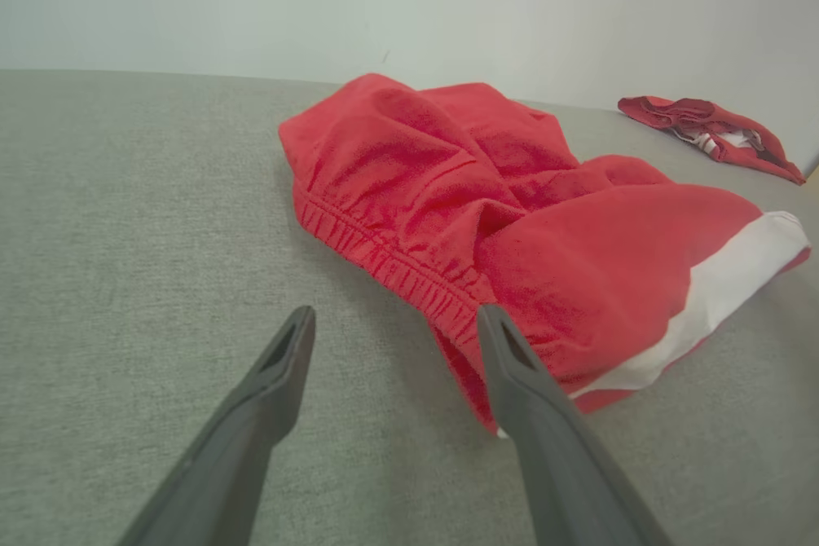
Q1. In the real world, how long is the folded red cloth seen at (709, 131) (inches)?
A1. 8.9

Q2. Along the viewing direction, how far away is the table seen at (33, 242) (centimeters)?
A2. 17.9

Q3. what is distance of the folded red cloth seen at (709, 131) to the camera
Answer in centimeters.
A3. 44.5

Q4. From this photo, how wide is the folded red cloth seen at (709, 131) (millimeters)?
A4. 52

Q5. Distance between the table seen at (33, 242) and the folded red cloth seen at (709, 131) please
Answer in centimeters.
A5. 62.3

